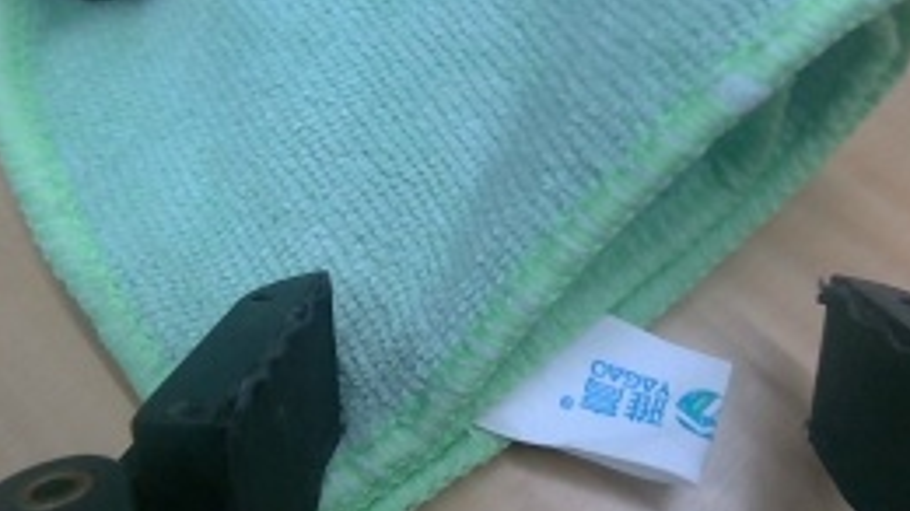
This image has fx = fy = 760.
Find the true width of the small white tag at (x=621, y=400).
Around 27 mm.
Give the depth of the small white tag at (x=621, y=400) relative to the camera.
Around 114 mm.
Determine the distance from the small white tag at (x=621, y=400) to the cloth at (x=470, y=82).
Around 52 mm.
